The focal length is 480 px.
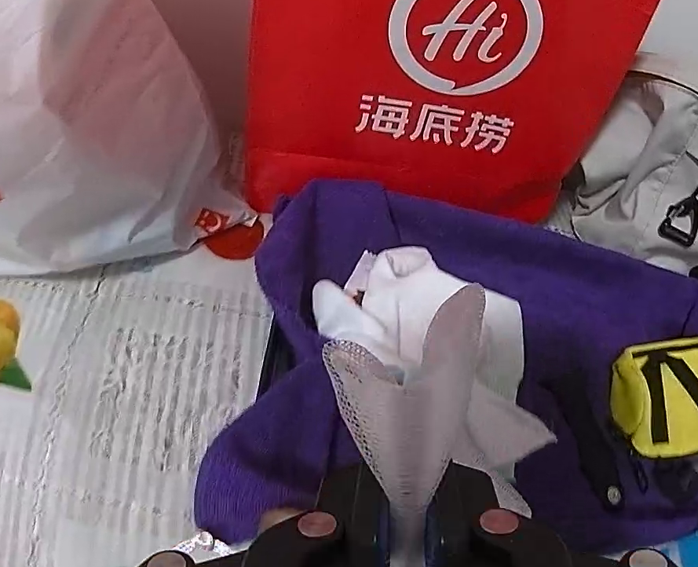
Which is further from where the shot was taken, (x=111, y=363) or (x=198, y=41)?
(x=198, y=41)

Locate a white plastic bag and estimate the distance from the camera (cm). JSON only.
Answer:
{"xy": [18, 75], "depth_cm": 14.1}

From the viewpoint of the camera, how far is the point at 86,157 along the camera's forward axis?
195mm

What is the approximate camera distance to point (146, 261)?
0.950 ft

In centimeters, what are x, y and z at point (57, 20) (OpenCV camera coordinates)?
(-11.4, -10.0, 13.9)

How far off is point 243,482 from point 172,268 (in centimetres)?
16.0

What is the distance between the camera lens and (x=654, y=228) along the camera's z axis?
0.310 m

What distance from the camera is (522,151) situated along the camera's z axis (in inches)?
11.56

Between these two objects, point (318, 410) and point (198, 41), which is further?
point (198, 41)

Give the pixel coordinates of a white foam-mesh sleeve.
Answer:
(411, 389)

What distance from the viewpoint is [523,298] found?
1.045ft

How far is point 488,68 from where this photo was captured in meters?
0.247

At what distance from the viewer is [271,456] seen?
7.59 inches

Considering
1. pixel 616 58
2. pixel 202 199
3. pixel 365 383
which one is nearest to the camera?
pixel 365 383

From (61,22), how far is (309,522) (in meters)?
0.188

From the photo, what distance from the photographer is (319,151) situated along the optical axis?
295 millimetres

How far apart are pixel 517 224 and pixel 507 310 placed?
3.88 inches

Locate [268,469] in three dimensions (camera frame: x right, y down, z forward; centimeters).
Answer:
(-3.4, 7.6, 18.7)

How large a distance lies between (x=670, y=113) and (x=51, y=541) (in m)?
0.449
